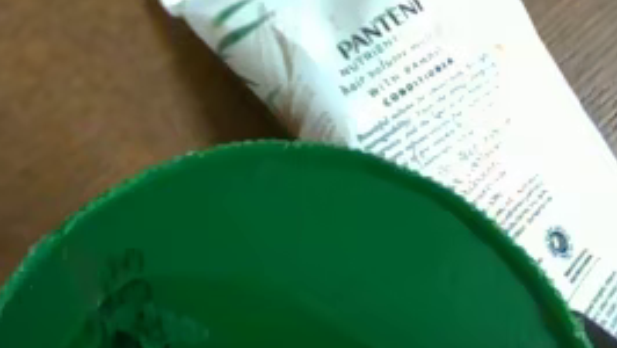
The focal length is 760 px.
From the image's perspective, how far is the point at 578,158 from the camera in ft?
0.592

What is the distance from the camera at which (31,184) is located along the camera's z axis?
0.576 ft

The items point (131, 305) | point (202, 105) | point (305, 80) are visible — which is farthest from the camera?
point (202, 105)

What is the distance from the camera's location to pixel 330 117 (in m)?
0.161

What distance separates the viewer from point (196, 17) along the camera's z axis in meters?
0.174

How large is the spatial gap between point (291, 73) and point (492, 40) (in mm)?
46

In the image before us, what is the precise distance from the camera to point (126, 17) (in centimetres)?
18.0

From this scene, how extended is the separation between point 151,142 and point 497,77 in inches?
3.24

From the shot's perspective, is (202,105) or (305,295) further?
(202,105)

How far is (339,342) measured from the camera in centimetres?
8.0

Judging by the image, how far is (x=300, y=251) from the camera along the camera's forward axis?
0.269 feet

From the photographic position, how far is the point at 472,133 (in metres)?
0.166

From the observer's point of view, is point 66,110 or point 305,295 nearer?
point 305,295

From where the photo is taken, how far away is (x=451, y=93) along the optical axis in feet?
0.537

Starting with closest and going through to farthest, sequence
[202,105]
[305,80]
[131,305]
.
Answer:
[131,305] < [305,80] < [202,105]

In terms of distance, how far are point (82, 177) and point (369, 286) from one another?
11.4 centimetres

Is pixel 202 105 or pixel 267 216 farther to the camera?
pixel 202 105

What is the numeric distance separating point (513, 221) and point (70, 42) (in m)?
0.111

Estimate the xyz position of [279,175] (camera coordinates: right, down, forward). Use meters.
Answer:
(-0.003, 0.000, 0.084)

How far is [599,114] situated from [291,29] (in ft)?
0.314

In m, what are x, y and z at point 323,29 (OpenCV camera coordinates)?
(0.003, -0.032, 0.163)

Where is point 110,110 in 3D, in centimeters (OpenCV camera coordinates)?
(-4.8, -1.6, 18.0)

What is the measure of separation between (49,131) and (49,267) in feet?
0.346
